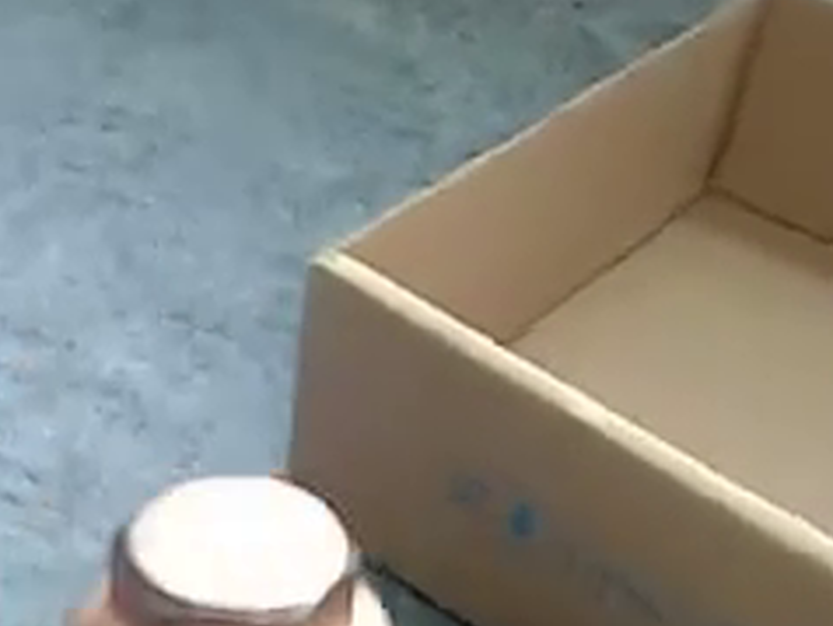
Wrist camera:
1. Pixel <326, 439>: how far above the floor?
2.4cm.
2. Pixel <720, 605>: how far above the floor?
3.9cm.
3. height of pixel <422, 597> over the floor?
0.0cm.
